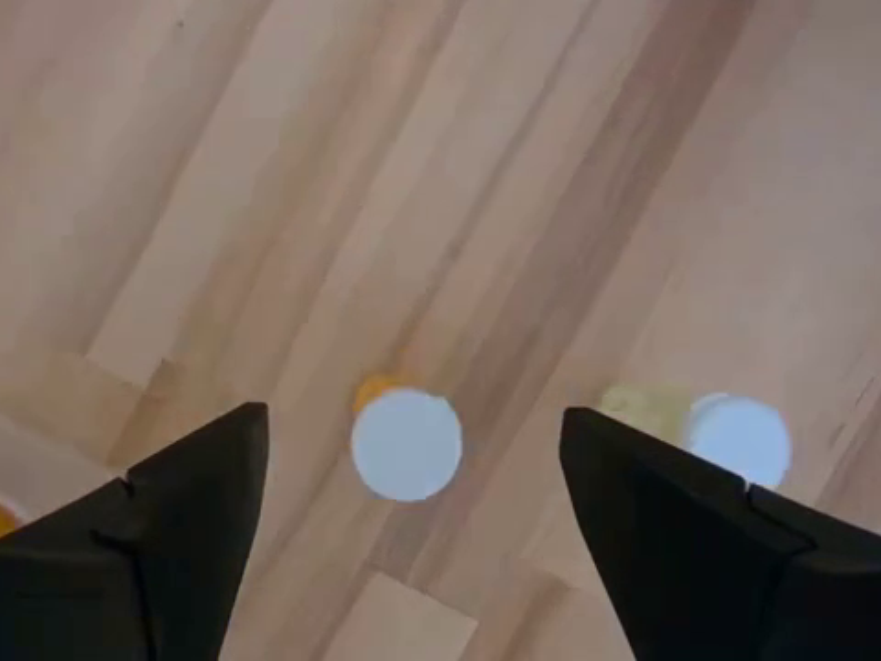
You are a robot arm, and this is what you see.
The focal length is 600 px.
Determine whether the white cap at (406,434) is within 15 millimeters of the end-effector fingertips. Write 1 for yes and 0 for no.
0
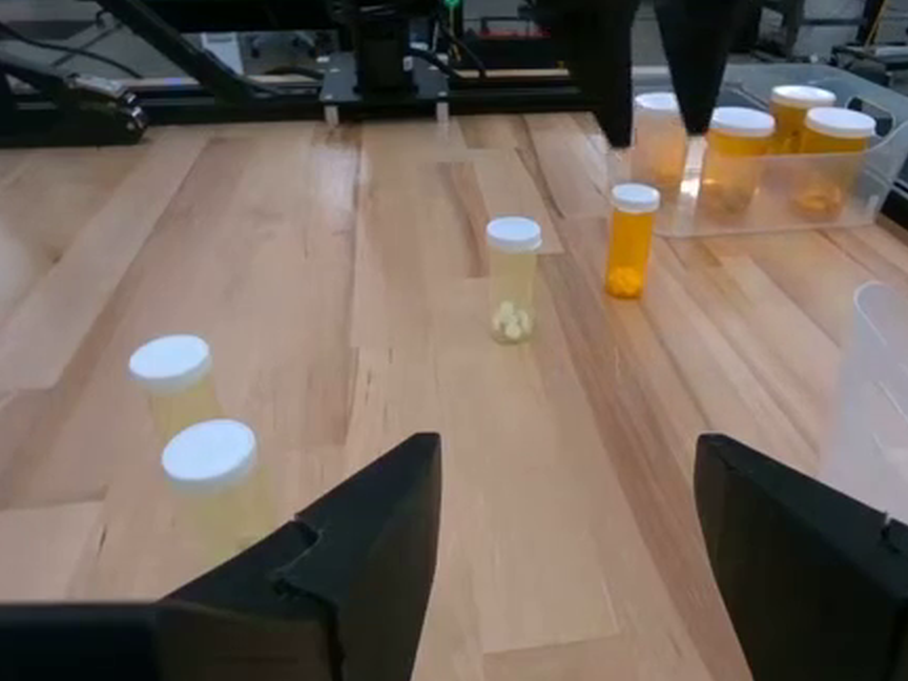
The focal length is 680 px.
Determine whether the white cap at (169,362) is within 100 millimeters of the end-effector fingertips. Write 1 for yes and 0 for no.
0
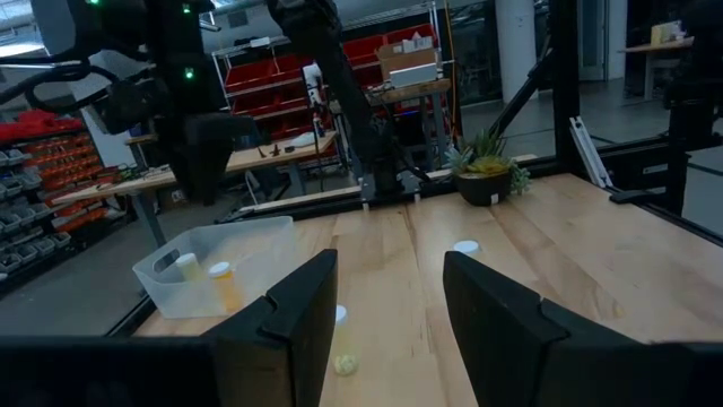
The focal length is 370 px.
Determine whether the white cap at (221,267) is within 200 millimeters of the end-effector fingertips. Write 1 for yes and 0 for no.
0
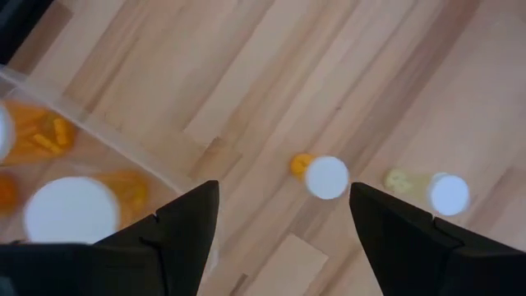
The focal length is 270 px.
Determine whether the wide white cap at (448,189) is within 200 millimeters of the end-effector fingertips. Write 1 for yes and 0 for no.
1
